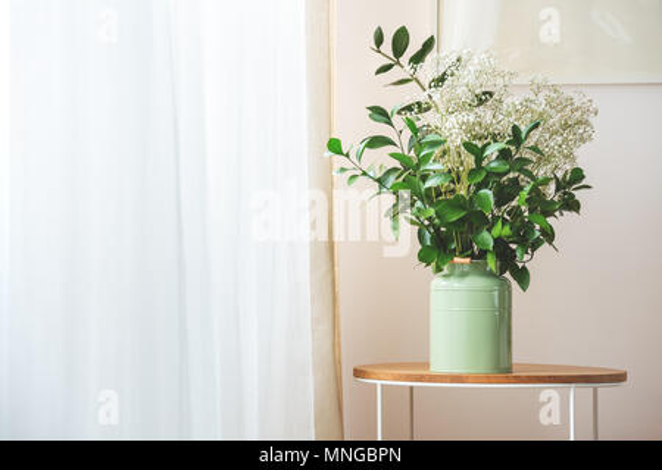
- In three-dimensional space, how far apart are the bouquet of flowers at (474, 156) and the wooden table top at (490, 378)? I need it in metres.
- About 0.38 m, straight-line.
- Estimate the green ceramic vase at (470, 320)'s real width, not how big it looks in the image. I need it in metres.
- My estimate is 0.14 m.
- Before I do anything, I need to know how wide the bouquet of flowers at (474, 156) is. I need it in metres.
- About 0.45 m.
